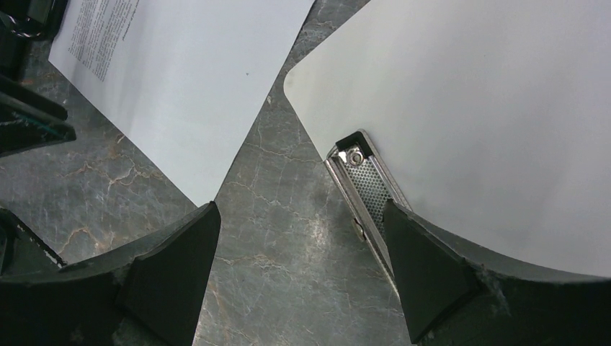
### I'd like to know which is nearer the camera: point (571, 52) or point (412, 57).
point (571, 52)

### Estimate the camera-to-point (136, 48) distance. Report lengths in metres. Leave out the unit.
0.276

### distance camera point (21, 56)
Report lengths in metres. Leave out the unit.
0.375

